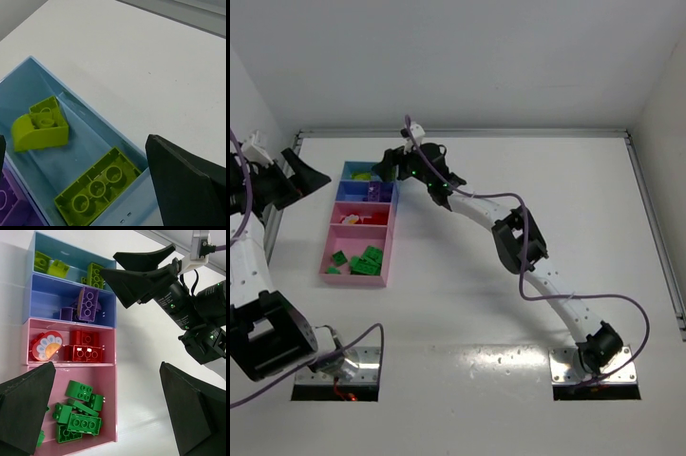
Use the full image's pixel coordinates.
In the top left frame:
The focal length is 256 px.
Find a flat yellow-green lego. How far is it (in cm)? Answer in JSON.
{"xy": [95, 190], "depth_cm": 19.0}
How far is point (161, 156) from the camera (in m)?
0.126
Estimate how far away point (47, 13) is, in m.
0.421
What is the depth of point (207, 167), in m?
0.095
